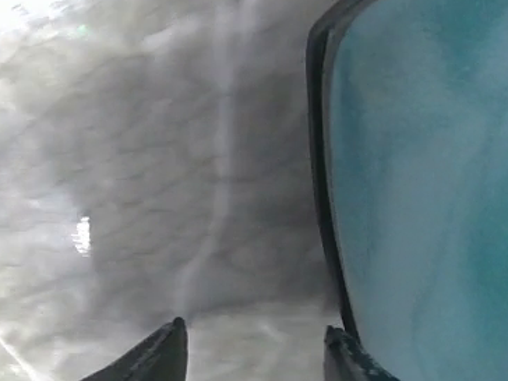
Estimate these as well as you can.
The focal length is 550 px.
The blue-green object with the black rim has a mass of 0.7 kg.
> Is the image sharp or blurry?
Somewhat blurry
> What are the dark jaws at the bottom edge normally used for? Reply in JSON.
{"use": "gripping objects"}
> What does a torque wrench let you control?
It lets you control how much torque is applied when tightening a fastener.
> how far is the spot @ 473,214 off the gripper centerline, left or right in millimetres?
Right 59 mm.
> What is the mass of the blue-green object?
The blue-green object has a mass of 0.7 kg.
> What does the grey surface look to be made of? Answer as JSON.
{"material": "marble or a marble-look material"}
